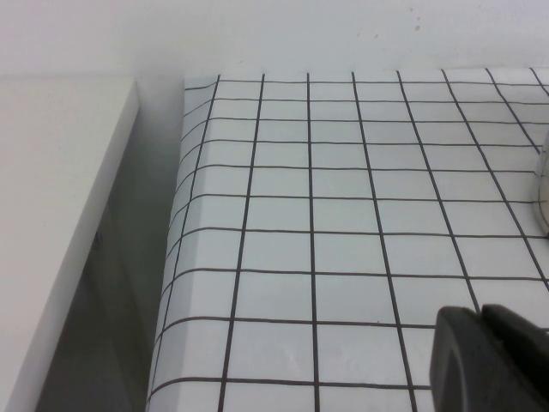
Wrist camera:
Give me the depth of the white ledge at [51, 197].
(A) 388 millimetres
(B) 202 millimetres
A
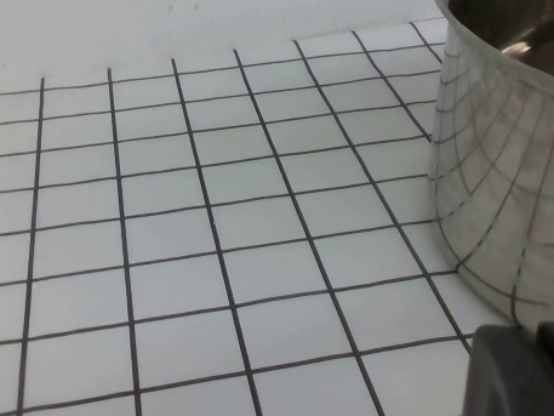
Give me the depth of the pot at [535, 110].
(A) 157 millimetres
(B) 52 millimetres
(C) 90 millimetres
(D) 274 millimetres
D
